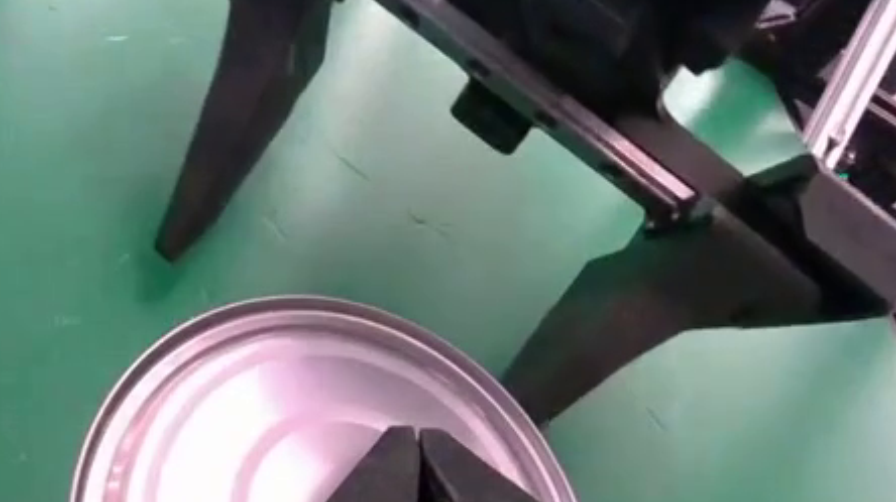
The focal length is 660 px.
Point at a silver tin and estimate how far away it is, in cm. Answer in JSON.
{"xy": [255, 404], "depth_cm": 10.8}
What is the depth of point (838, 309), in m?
0.131
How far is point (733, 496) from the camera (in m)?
0.149
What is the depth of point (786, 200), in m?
0.126
